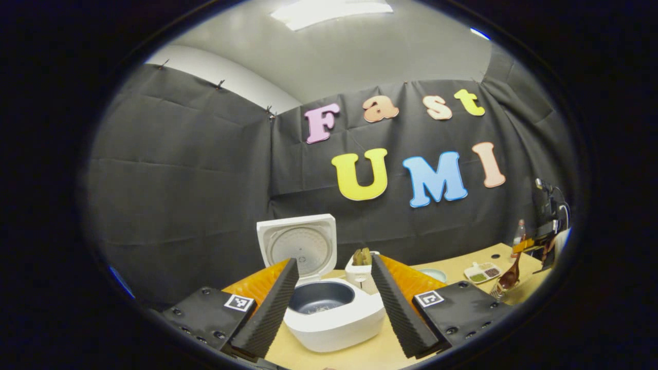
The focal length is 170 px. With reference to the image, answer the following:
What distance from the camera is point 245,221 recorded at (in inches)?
38.11

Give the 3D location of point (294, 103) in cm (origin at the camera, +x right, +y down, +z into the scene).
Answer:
(-67.1, -190.4, 279.8)

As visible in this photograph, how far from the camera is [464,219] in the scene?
2.327 ft

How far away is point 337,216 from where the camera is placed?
3.335 ft

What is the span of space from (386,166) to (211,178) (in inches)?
42.33

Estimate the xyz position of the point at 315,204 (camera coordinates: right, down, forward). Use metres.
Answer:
(-0.086, 0.124, 1.086)

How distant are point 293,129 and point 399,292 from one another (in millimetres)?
1414

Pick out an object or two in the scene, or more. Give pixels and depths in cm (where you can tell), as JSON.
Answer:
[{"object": "toaster", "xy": [362, 269], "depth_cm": 58.1}, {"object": "desk", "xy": [360, 356]}, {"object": "divided dish", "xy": [481, 272]}, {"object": "wire chopstick holder", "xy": [497, 291]}, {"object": "rice cooker", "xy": [334, 318]}]

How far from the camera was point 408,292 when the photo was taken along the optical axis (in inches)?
2.97

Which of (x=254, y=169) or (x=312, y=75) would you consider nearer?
(x=254, y=169)

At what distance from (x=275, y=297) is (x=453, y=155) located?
1.106 meters

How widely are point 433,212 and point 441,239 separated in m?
0.196

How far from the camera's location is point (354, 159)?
1.031 m

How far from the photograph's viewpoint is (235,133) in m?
1.029

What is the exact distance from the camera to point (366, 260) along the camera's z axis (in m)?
0.643

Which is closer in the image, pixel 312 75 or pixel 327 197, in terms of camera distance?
pixel 327 197

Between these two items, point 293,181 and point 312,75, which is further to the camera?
point 312,75

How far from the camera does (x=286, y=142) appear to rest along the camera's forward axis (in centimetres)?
129.7
